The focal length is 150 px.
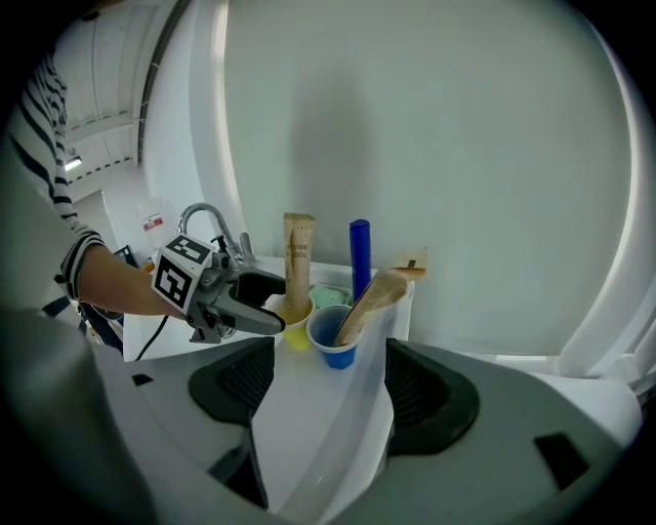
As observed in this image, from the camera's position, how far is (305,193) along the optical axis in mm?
487

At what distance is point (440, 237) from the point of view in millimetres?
365

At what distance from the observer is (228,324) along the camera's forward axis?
17.1 centimetres

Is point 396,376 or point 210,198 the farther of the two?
point 210,198

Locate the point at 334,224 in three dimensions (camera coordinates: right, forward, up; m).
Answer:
(0.018, 0.491, 0.120)

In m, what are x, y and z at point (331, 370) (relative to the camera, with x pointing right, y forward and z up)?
(0.004, 0.223, -0.180)

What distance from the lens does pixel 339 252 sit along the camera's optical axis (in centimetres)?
52.8

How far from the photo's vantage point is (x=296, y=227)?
0.21 m

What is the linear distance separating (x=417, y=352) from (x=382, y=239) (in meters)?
0.42

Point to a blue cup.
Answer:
(332, 337)

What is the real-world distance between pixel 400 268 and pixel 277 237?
2.017 ft

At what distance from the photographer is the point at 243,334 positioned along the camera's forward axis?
423mm

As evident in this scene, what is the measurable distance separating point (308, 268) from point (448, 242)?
385 mm

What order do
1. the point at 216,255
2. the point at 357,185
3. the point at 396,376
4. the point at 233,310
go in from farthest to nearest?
1. the point at 357,185
2. the point at 216,255
3. the point at 233,310
4. the point at 396,376

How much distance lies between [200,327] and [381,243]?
1.533ft

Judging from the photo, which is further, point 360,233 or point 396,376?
point 360,233

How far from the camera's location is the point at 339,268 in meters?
0.38

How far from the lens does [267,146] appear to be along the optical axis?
464mm
